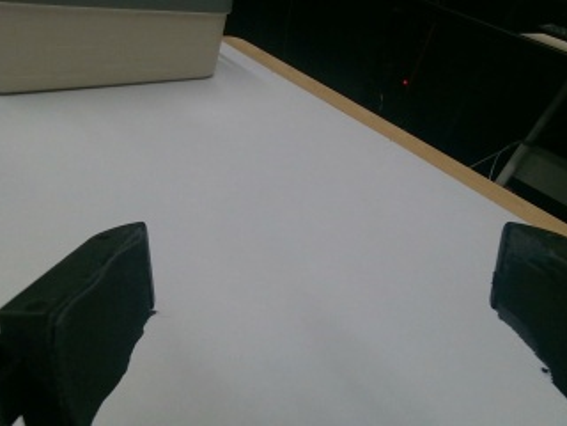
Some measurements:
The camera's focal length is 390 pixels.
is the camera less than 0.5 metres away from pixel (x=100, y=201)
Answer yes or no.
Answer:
yes
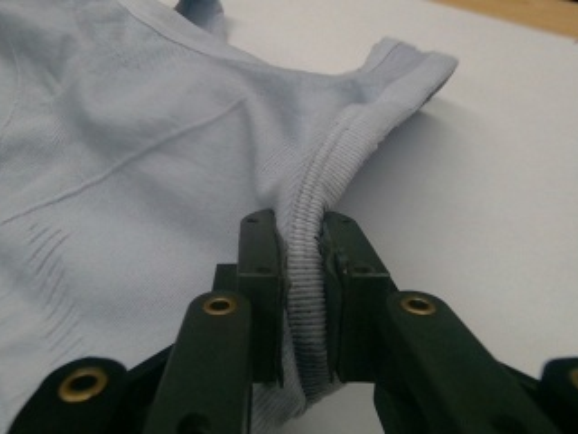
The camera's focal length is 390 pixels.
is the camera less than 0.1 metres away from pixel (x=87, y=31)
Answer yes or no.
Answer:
no
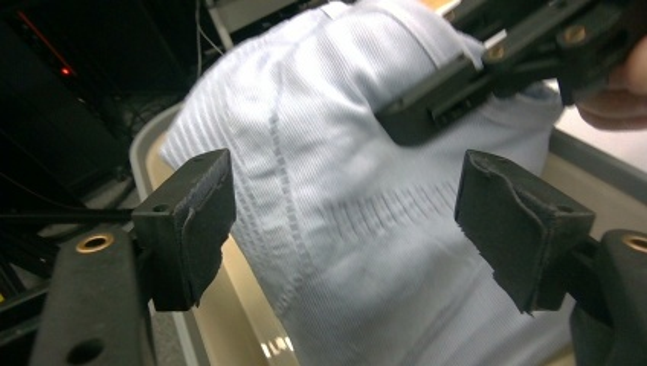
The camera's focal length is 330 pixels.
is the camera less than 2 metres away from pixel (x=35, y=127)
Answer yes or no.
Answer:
yes
